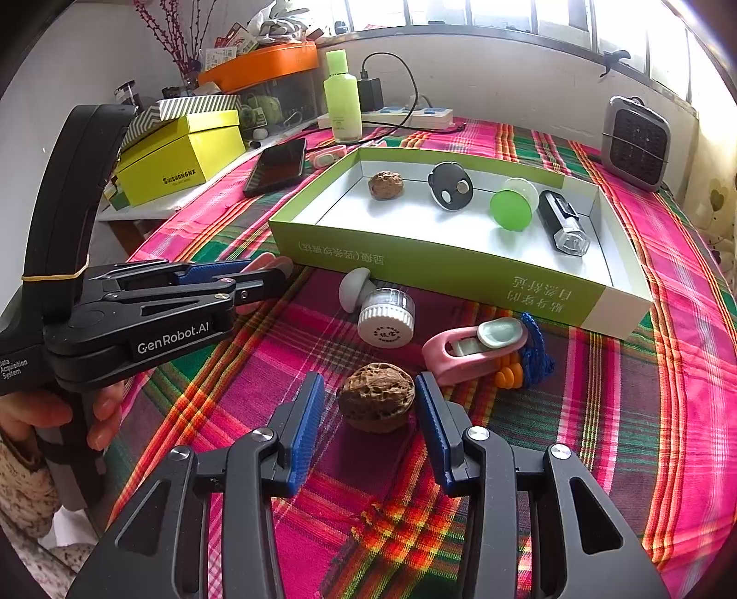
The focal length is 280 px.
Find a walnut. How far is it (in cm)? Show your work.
Pixel: (377, 402)
Edge pixels: (342, 386), (411, 408)
Size in pixels = sqrt((411 - 342)**2 + (408 - 386)**2) = 72 px
Actual size ~ 2.8 cm
Depth = focal length * actual size / size in pixels = 280 * 2.8 / 72 = 10.9 cm
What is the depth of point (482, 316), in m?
0.15
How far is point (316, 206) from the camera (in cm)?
21.7
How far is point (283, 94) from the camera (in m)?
0.47
